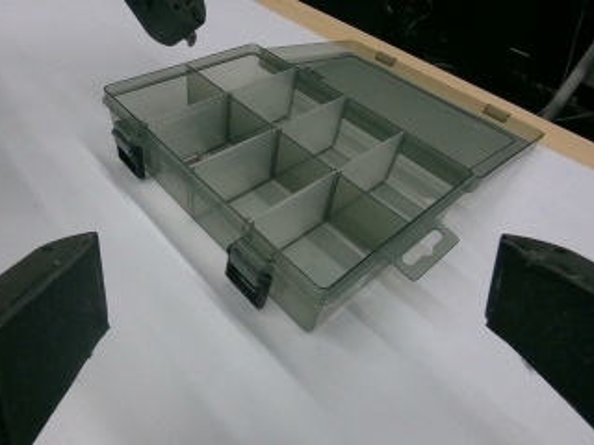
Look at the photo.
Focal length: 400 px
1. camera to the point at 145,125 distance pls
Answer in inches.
Depth: 8.9 in.
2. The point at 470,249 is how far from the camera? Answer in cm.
25.6 cm, roughly.
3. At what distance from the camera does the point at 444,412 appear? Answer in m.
About 0.185 m.
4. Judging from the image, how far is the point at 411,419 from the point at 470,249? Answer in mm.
Somewhere around 117 mm.
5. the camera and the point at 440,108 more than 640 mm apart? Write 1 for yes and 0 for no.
0
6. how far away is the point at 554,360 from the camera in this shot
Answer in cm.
Maybe 7.7 cm.
